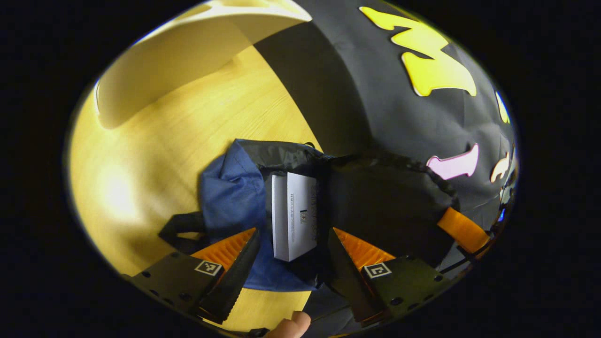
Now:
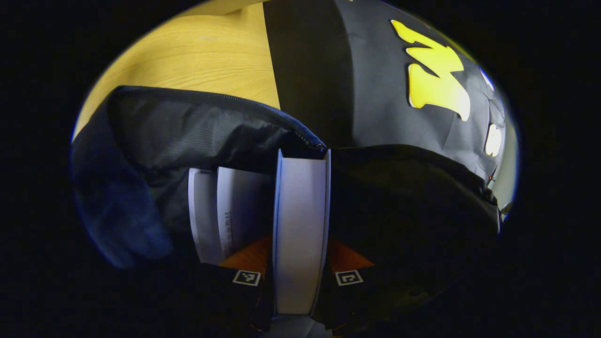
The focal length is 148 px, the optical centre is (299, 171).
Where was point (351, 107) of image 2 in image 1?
[367, 118]
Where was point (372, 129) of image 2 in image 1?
[390, 131]
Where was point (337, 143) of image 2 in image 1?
[366, 147]
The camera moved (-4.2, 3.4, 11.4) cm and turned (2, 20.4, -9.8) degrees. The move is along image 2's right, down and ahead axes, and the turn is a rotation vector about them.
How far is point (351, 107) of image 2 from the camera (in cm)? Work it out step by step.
Match in image 1: (367, 118)
Lens distortion: too large to triangulate
Estimated depth: about 29.6 cm
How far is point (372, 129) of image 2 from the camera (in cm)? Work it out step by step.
Match in image 1: (390, 131)
Lens distortion: too large to triangulate
Estimated depth: about 33.4 cm
